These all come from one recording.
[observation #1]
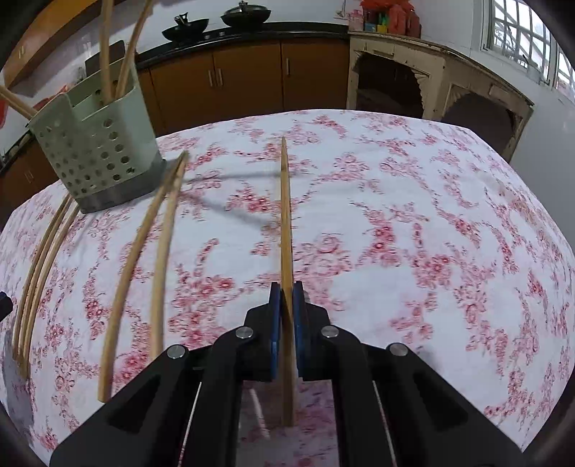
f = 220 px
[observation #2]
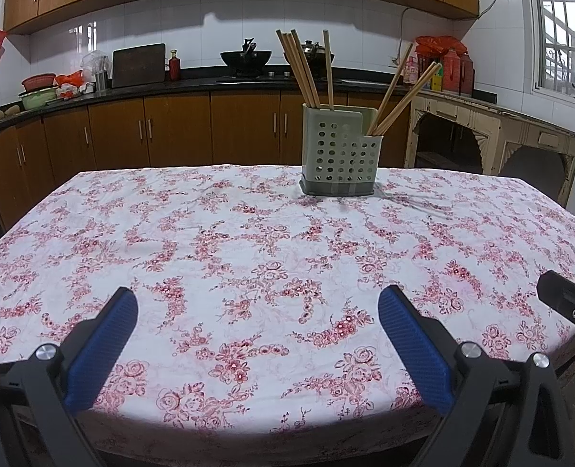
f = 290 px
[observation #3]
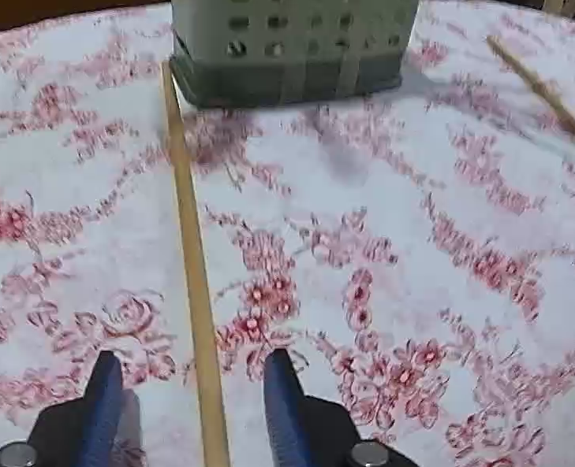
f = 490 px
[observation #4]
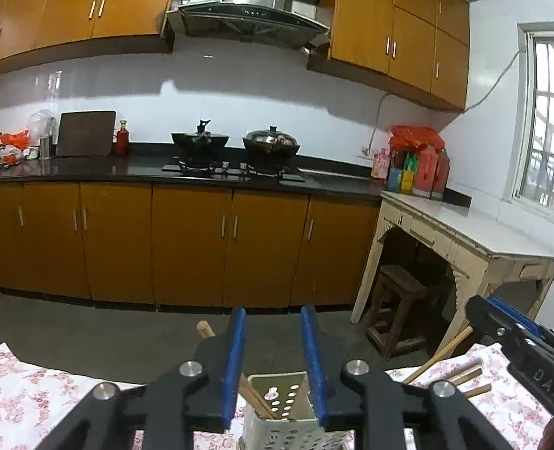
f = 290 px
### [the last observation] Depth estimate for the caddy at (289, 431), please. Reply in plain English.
Close to 232 mm.

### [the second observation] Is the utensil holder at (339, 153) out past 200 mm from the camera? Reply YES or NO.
YES.

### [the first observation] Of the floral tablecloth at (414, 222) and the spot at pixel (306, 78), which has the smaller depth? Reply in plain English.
Should be the floral tablecloth at (414, 222).

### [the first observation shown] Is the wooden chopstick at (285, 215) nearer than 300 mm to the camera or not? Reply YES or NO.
YES.

